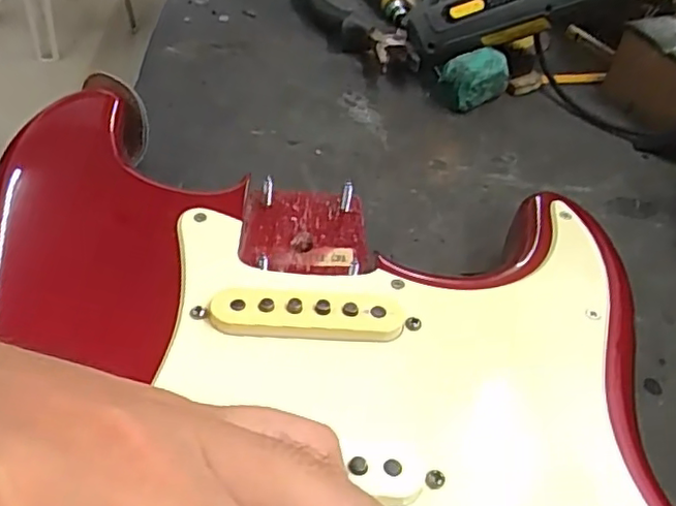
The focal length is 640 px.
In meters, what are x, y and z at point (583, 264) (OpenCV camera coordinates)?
(0.102, 0.005, 0.266)

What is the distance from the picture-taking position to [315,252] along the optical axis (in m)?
0.29

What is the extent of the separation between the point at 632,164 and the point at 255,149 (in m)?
0.24

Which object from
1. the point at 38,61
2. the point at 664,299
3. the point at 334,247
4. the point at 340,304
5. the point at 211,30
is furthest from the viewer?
the point at 38,61

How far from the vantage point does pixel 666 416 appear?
276mm

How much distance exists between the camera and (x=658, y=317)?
31.2cm

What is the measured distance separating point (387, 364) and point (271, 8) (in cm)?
38.9

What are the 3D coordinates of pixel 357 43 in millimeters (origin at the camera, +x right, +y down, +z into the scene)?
(14, -153, 468)

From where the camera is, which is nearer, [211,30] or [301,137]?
[301,137]

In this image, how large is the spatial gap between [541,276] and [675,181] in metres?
0.20

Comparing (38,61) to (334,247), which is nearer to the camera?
(334,247)

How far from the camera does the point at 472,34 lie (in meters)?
0.43

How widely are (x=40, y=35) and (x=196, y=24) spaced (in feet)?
5.62

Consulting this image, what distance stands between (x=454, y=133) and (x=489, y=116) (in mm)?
38

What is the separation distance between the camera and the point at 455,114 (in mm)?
427

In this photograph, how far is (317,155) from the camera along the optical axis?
38.1 centimetres

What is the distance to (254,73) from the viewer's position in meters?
0.44

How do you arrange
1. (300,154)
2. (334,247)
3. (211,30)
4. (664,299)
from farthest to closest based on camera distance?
(211,30) > (300,154) > (664,299) > (334,247)

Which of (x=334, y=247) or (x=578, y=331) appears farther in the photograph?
(x=334, y=247)

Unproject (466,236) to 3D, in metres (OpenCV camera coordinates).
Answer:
(0.068, -0.008, 0.339)

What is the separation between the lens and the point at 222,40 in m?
0.48

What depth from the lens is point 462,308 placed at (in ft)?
0.81

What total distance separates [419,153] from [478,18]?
0.362 ft
